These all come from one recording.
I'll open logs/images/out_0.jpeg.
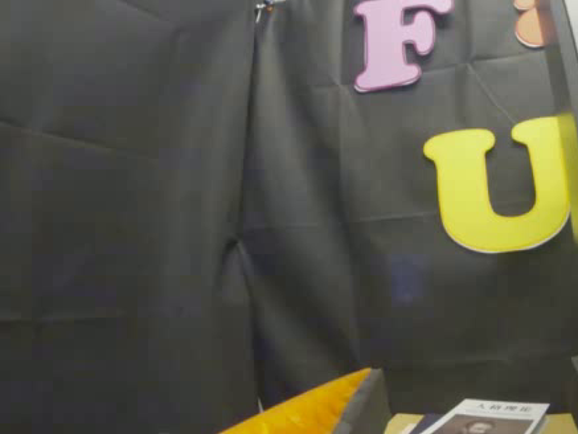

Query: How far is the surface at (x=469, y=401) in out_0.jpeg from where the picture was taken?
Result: 75.2 cm
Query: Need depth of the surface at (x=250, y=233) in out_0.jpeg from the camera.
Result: 116.8 cm
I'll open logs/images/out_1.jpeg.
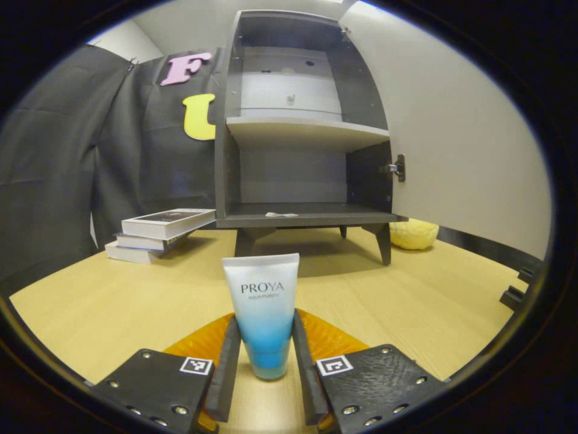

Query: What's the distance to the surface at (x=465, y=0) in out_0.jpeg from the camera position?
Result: 97.0 cm
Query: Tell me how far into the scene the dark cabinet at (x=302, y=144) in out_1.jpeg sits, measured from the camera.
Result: 50.7 cm
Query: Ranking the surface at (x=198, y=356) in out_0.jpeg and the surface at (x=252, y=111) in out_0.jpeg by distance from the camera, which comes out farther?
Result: the surface at (x=252, y=111) in out_0.jpeg
